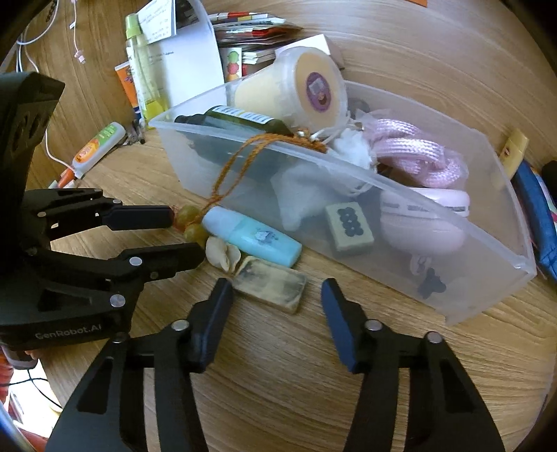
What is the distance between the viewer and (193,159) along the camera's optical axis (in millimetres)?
137

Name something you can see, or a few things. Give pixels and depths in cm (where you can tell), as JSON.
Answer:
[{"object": "dirty rectangular eraser", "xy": [272, 286], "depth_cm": 11.8}, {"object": "clear plastic box", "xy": [452, 296]}, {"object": "yellow spray bottle", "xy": [142, 66]}, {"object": "pale seashell", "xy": [222, 255], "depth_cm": 13.0}, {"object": "light blue tube", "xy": [251, 236], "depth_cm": 13.5}, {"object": "dark green bottle", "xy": [240, 120], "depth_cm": 11.2}]

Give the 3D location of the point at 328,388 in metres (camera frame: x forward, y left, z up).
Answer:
(0.090, -0.028, -0.084)

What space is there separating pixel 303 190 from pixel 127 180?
220 mm

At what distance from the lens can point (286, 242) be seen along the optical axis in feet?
0.44

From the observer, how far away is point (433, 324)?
0.338 feet

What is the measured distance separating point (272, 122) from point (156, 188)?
146mm

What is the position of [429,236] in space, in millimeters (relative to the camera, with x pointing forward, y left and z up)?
(74, -65, -2)

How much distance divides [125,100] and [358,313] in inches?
18.39

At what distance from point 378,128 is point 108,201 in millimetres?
189

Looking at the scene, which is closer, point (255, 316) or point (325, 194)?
point (325, 194)

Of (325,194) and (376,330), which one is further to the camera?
(325,194)

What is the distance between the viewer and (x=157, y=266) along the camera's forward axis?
100mm

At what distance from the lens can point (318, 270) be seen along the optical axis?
0.14 meters

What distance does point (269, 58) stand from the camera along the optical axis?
0.684 ft

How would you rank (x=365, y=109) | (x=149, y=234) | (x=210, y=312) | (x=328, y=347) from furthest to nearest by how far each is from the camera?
(x=365, y=109) > (x=149, y=234) > (x=328, y=347) > (x=210, y=312)

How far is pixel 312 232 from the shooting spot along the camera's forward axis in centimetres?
12.6

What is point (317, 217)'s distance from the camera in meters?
0.11
